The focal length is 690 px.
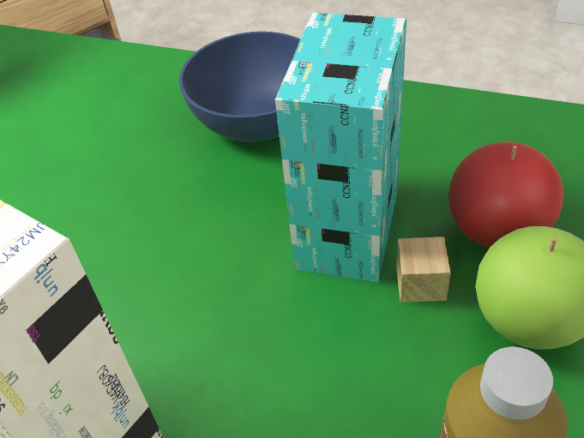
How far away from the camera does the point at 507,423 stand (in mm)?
315

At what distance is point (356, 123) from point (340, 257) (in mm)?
124

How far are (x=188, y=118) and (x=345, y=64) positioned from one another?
0.866ft

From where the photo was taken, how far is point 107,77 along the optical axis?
0.702 meters

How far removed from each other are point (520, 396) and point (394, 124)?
20.9cm

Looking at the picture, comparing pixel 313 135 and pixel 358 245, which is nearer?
pixel 313 135

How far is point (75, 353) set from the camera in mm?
304

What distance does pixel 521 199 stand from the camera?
0.461m

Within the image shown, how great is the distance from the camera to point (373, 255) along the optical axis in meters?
0.479

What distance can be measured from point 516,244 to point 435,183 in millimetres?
147

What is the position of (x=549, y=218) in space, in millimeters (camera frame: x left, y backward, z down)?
(-174, -471, -1)

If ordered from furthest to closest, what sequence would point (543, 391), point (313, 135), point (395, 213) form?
point (395, 213), point (313, 135), point (543, 391)

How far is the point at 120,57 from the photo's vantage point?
0.726m

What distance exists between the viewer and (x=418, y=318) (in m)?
0.477

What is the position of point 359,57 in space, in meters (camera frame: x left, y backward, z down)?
(-0.041, -0.419, -0.097)

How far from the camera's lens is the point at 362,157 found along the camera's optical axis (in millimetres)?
415

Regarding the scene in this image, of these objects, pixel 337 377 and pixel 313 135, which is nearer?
pixel 313 135
